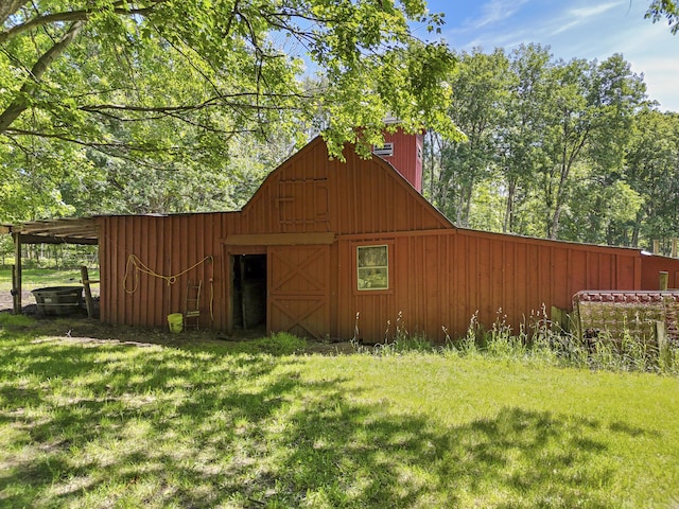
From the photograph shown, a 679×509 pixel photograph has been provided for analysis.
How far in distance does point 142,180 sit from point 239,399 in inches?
660

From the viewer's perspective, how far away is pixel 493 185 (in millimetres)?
30328

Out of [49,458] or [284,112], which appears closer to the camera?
[49,458]

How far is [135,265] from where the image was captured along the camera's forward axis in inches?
385

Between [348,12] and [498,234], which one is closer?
[348,12]

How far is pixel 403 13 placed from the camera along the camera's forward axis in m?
5.23

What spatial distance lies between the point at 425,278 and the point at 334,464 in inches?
220

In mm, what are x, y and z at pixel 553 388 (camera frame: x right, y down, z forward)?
(2659, 1669, 4648)

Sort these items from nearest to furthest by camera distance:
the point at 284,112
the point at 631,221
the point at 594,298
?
the point at 594,298
the point at 284,112
the point at 631,221

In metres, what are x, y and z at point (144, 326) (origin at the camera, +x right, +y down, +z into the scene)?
(-5.01, 1.84, 9.61)

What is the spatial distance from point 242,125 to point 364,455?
6494 mm

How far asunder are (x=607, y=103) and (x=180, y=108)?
25.9 meters

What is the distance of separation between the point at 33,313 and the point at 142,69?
764cm

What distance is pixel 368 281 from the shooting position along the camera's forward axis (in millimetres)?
8469

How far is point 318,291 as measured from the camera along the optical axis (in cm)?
867

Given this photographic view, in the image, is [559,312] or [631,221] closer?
[559,312]

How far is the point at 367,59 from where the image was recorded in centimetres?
548

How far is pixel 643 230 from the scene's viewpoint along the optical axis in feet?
90.0

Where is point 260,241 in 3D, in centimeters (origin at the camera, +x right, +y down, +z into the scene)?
(-190, -32, 898)

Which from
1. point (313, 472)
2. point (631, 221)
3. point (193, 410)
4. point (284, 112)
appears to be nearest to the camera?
point (313, 472)

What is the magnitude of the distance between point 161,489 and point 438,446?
7.12 ft

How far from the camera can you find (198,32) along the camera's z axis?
14.1ft

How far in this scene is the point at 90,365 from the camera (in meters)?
5.66
